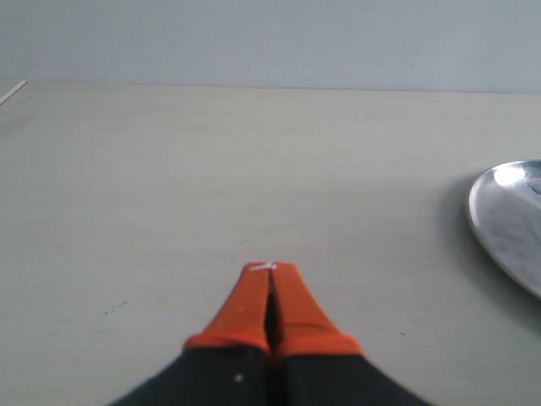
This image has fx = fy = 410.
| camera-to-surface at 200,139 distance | 52.6 cm |
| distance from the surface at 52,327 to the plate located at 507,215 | 40.7 cm |
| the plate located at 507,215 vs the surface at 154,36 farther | the surface at 154,36 |
